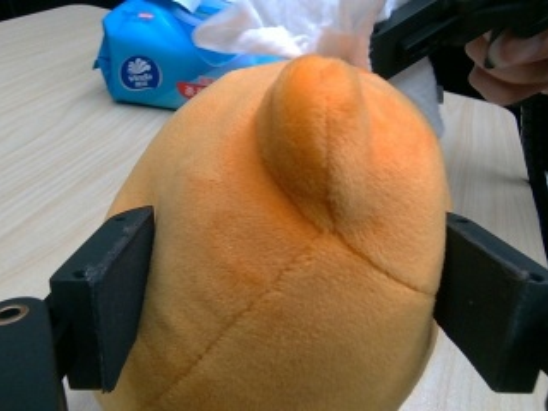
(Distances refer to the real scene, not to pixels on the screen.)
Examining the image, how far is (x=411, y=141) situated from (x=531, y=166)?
28.4 cm

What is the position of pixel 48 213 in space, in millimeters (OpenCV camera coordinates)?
(-134, 5, 212)

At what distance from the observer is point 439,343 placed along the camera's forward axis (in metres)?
0.182

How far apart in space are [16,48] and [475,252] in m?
0.480

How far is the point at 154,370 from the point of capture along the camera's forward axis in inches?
2.89

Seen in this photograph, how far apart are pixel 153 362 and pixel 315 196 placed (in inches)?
1.84

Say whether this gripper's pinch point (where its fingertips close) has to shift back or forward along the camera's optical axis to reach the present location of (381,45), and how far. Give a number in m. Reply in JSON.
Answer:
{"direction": "forward", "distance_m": 0.030}

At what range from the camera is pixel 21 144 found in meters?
0.259

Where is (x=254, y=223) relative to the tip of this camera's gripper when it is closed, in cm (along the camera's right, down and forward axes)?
(-0.6, -0.4, -4.5)

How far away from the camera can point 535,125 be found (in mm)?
278

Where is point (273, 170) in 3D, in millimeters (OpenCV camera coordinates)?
(0, -7, 69)

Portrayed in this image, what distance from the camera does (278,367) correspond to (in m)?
0.067

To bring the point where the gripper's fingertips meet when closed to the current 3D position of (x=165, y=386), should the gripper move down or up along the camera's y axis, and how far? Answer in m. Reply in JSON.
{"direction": "down", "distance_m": 0.028}

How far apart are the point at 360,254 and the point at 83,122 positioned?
290mm

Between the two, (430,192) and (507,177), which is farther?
(507,177)

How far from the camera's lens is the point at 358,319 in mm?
67

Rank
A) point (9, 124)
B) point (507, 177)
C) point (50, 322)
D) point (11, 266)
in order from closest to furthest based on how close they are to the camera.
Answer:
point (50, 322) < point (11, 266) < point (9, 124) < point (507, 177)

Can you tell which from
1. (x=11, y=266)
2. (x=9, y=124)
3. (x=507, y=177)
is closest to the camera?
(x=11, y=266)

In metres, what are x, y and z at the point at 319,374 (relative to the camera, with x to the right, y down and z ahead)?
(0.008, 0.031, 0.068)

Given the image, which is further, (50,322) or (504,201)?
(504,201)

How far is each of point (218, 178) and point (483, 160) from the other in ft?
1.029

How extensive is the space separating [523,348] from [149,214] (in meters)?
0.078

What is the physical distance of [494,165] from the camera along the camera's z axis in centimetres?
31.8

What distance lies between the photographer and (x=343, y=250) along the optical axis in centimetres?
6.7

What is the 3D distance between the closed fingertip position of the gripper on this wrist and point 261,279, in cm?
4.7

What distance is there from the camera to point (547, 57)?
0.176 m

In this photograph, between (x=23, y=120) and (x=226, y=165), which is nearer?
(x=226, y=165)
